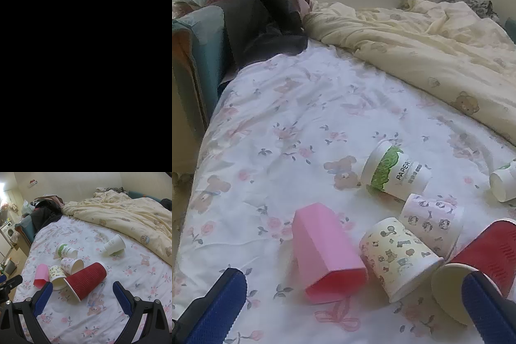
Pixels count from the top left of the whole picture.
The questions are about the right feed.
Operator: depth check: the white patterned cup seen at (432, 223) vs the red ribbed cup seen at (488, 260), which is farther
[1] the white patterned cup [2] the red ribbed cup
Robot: 1
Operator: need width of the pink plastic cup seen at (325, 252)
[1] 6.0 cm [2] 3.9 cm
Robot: 1
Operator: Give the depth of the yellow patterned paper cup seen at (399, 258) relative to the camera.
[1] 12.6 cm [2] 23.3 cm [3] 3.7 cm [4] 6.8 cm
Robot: 2
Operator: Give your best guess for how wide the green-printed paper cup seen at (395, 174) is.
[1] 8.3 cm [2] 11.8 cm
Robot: 1
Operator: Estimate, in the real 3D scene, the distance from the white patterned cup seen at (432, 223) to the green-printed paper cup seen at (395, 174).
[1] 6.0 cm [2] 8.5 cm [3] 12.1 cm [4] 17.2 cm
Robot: 2
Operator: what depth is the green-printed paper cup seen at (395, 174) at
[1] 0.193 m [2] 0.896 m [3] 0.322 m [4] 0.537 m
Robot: 3
